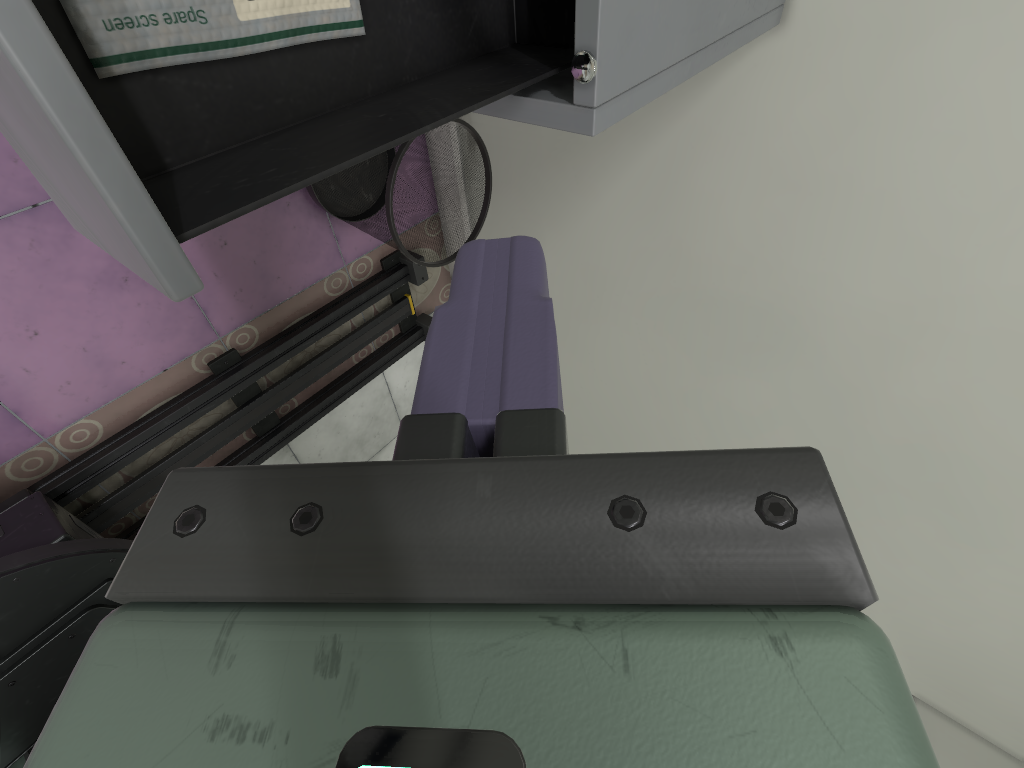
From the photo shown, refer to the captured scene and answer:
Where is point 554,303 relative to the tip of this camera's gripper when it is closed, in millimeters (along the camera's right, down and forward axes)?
(107, -180, 1109)

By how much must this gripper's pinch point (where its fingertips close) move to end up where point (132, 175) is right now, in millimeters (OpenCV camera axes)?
(-152, -61, 69)

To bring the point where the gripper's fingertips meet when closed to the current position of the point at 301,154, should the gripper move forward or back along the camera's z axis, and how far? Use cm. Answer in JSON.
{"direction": "forward", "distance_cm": 18.5}

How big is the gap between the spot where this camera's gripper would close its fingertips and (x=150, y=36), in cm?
29.8

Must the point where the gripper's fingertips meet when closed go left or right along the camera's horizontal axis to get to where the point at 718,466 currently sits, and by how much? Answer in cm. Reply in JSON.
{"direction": "right", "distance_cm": 2.8}

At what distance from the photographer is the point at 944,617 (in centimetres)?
105.0

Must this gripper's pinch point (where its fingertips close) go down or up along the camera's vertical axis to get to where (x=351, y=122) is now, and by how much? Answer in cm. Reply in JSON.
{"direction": "up", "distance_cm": 16.4}

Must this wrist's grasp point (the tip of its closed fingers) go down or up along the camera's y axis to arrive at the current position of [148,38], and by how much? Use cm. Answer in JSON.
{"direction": "up", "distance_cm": 16.8}

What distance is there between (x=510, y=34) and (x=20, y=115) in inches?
16.28

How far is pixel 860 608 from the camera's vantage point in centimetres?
5.5

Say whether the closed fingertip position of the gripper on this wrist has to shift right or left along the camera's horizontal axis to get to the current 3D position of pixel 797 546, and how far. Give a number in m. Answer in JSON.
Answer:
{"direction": "right", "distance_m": 0.034}

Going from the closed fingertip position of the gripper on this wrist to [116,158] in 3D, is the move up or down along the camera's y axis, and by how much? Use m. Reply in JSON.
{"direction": "up", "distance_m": 0.065}

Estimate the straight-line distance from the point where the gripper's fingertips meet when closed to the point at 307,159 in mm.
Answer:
249

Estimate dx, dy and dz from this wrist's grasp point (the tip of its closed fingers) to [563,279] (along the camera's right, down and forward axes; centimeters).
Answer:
(12.3, -22.5, 103.9)

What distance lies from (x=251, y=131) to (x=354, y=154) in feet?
0.29

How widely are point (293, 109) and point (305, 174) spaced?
9.9cm

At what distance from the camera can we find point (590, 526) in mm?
62

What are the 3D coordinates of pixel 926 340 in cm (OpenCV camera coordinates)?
(63.6, -6.7, 75.5)

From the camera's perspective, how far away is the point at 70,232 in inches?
28.64

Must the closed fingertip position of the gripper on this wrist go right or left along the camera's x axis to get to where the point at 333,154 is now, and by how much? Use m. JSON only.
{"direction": "left", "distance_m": 0.112}
